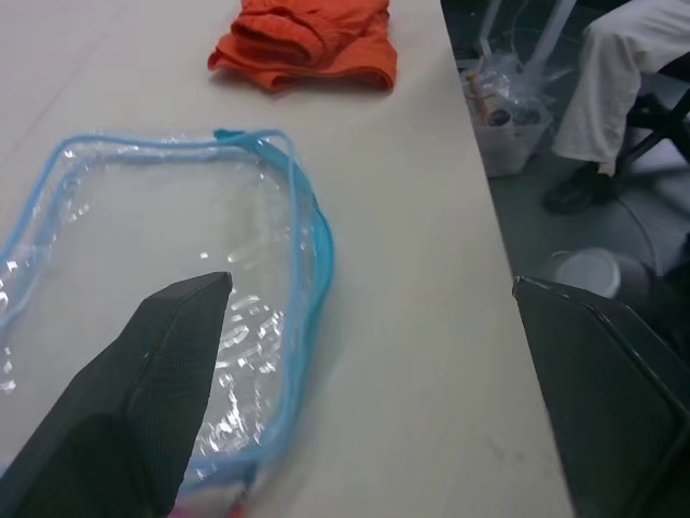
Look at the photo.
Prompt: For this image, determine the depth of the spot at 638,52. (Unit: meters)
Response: 0.936

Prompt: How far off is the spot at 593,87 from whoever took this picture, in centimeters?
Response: 95.7

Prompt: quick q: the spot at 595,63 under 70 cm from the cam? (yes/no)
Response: no

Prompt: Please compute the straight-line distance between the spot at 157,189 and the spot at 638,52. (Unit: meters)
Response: 1.091

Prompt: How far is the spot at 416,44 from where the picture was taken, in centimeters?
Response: 44.7

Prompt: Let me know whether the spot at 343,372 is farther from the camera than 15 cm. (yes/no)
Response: yes

